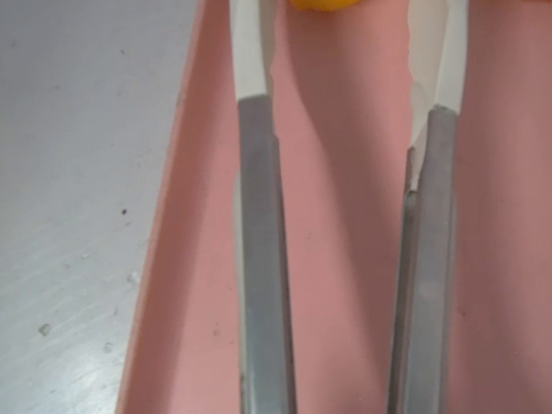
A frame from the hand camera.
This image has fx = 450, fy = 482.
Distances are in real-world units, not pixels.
Find the distance between the spot at (346, 81) and the spot at (1, 318). 12.7 cm
How much larger is the depth of the spot at (151, 185) than that of the spot at (522, 219)? 2.1 cm
How much more distant from the viewpoint is the spot at (1, 318) than the spot at (524, 384)? 2.8 cm
